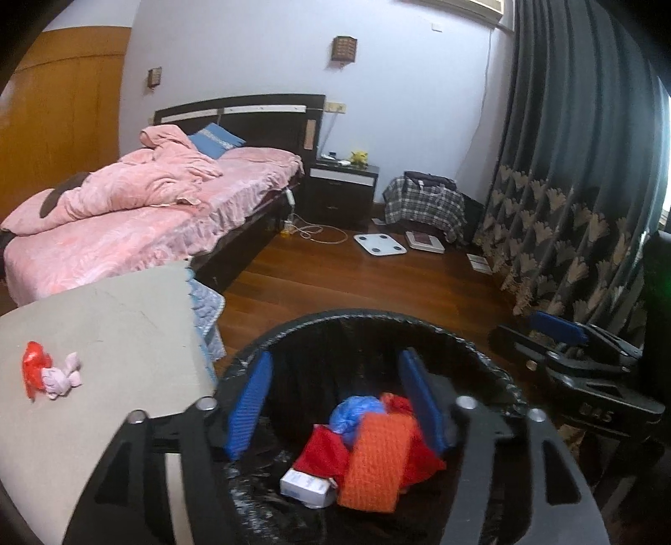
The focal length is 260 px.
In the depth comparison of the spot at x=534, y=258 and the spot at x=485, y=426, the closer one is the spot at x=485, y=426.
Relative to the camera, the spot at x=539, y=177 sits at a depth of 103.2 cm.
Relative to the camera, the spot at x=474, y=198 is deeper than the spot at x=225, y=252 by 86.5 cm.
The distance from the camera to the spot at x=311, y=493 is 22.7 cm.
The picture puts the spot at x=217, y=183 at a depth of 111.1 cm.
